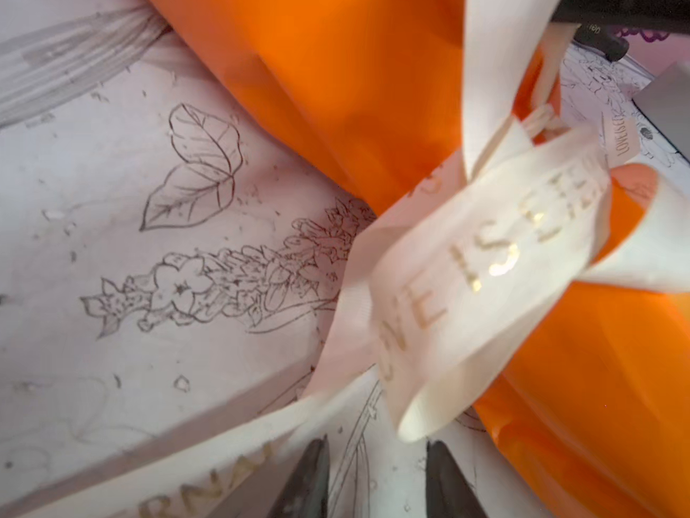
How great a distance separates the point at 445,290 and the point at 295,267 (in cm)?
9.0

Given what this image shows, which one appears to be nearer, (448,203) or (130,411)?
(448,203)

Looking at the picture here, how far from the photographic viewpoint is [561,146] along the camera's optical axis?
0.229 feet

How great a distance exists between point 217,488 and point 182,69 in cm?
17.0

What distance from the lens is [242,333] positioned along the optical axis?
0.414 ft

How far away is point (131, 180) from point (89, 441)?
0.280ft

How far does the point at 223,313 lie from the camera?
0.128 meters

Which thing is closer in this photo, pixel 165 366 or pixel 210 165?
pixel 165 366

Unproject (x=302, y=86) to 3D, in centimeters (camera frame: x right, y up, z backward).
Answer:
(-1.3, 5.2, -11.6)

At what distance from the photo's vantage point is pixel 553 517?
0.123m

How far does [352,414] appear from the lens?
0.123 m

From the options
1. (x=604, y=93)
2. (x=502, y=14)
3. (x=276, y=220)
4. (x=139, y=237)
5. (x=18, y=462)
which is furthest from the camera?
(x=604, y=93)

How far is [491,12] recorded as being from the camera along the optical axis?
0.062 m

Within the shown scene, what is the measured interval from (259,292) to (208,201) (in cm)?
4.2

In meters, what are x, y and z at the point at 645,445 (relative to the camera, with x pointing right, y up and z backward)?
(0.066, -0.038, -0.073)

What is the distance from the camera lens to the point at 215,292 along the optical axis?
0.428 ft

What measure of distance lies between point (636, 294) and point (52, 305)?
0.157 m

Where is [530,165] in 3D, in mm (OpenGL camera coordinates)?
(36, 17, -67)

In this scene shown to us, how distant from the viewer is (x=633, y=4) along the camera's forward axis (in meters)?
0.074

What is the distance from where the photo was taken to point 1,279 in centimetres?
11.4

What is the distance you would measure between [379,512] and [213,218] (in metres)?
0.113

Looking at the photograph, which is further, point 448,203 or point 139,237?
point 139,237

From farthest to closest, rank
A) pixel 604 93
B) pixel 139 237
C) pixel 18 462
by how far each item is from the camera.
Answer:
pixel 604 93, pixel 139 237, pixel 18 462
